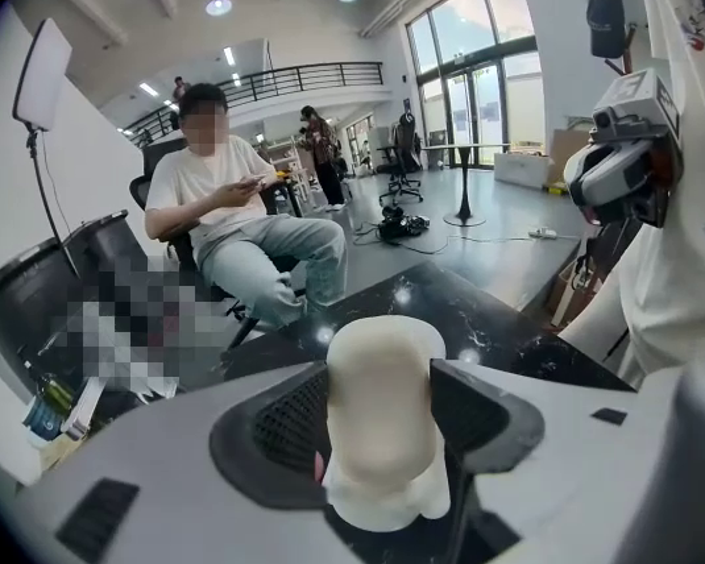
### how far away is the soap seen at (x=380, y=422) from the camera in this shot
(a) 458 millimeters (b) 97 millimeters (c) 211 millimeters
b

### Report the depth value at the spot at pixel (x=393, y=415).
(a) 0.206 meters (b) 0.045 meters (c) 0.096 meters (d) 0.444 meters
c

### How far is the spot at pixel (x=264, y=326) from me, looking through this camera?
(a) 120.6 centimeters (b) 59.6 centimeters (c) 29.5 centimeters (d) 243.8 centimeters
a

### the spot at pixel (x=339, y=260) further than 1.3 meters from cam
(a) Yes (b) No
b

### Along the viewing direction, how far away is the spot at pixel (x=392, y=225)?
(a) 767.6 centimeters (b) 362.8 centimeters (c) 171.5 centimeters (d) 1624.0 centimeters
c

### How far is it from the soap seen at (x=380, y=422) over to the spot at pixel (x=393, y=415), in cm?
0.8 centimeters.

